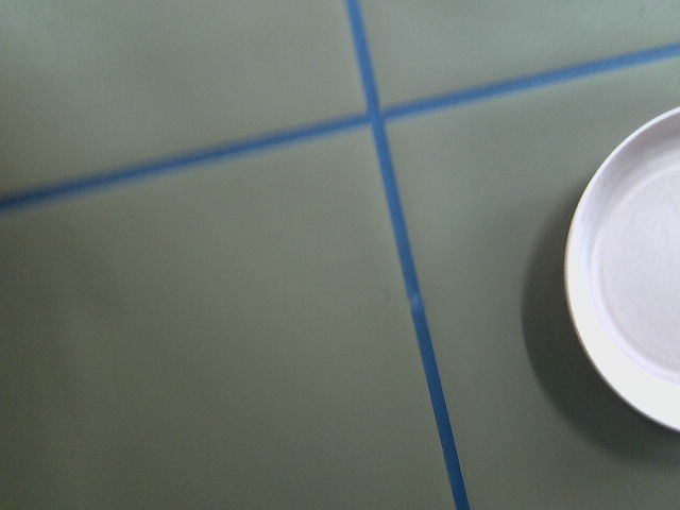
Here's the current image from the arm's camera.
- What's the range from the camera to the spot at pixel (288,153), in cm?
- I'd say 35.4 cm.
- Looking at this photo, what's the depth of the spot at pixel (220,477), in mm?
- It's about 353 mm away.
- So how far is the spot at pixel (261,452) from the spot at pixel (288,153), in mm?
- Looks like 215 mm.
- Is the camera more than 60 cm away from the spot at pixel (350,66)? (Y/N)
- N.
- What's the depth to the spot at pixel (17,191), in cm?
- Somewhere near 35.5 cm.
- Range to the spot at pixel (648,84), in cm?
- Roughly 35.3 cm.
